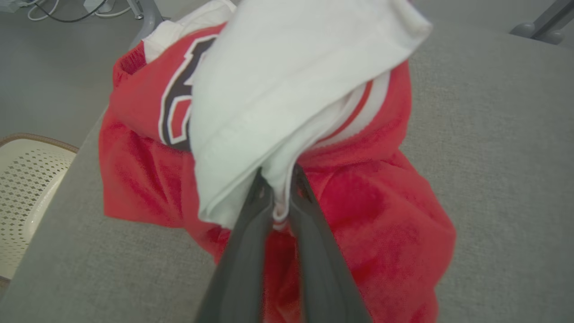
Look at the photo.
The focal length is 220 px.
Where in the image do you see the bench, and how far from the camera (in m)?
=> (493, 134), 0.173 m
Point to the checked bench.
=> Not in this picture.
